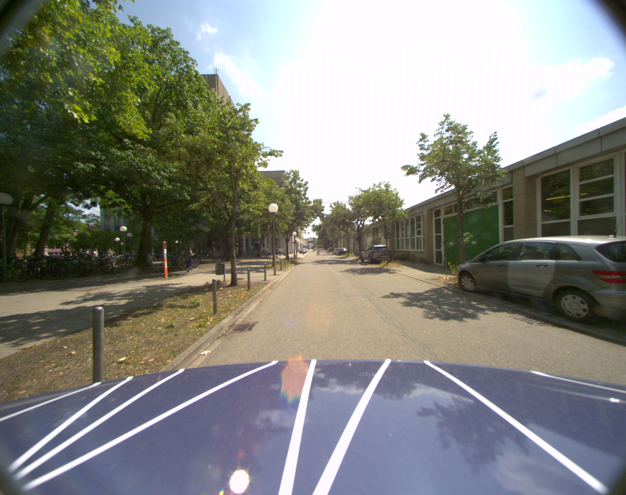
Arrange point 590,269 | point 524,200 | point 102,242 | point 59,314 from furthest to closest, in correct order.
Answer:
point 102,242
point 524,200
point 59,314
point 590,269

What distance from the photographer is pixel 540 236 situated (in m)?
8.83

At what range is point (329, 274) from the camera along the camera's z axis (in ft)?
44.6

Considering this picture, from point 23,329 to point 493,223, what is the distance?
16.6 m

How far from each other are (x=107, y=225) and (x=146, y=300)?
248 ft

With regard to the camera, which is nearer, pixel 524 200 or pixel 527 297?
pixel 527 297

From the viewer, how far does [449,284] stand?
876 centimetres

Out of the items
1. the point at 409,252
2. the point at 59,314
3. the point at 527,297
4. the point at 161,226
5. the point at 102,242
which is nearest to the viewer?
the point at 527,297

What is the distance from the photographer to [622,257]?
4.38m

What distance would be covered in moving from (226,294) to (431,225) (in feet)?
49.8

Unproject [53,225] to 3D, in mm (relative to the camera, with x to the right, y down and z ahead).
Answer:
(-26166, -2423, 22101)

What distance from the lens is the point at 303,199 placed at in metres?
27.9

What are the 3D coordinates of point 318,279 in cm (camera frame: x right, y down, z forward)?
(24, 155, 1149)

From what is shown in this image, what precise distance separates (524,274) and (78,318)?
10.2 metres

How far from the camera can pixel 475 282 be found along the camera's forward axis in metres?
6.47

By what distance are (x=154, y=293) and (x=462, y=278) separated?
34.2ft

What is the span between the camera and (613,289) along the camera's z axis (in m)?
3.46

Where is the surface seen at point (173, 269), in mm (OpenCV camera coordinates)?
(-10539, 1439, 16504)

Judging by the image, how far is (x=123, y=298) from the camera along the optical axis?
6.94 m

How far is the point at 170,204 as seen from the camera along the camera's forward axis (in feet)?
55.8

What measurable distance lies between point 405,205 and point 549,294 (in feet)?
36.3

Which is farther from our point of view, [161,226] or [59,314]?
[161,226]

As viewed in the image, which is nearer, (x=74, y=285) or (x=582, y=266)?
(x=582, y=266)
